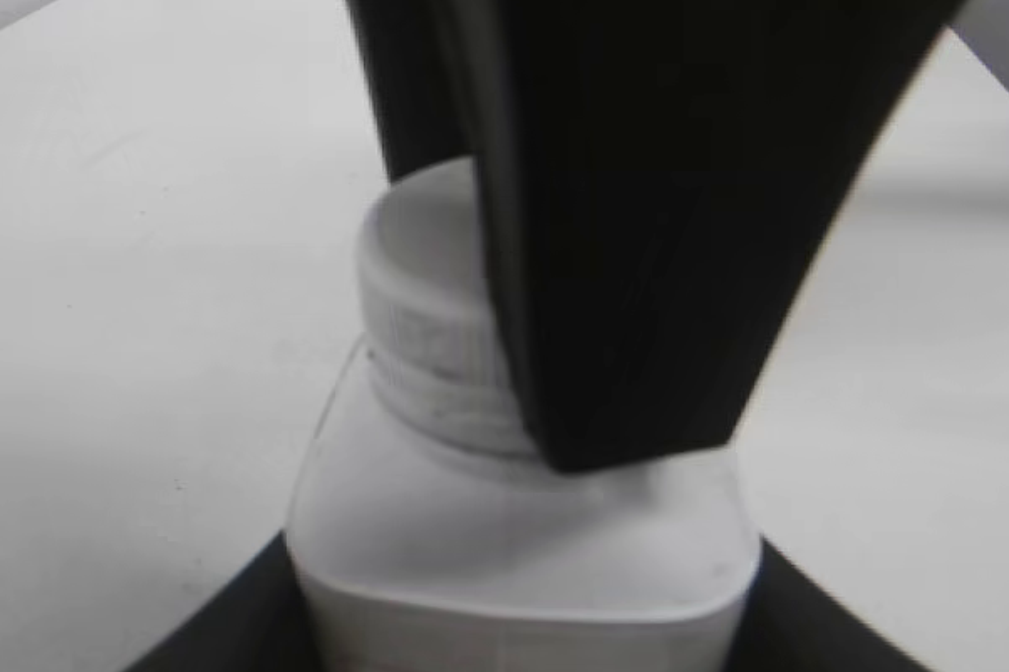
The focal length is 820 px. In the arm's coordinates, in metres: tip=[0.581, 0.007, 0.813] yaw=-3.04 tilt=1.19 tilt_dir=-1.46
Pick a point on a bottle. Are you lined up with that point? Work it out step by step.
Bottle: pixel (523, 592)
Going straight down, the gripper lands at: (514, 574)
Offset right in the picture ~ 0.001 m
Offset up in the picture ~ -0.018 m
Picture right, in the arm's axes = (cos(yaw), sin(yaw)) = (cos(-3.04), sin(-3.04)) = (-0.995, -0.101)
Picture up, in the arm's axes = (-sin(yaw), cos(yaw)) = (0.101, -0.995)
Move = offset right * picture right + offset up * picture up = 0.001 * (-0.995, -0.101) + (-0.018) * (0.101, -0.995) = (-0.003, 0.018) m
Goal = tip + move = (0.581, 0.007) + (-0.003, 0.018) = (0.578, 0.025) m
Distance to move = sqrt((-0.003)**2 + 0.018**2) = 0.018 m
Lined up (within 0.02 m)? 0.018 < 0.02, so yes
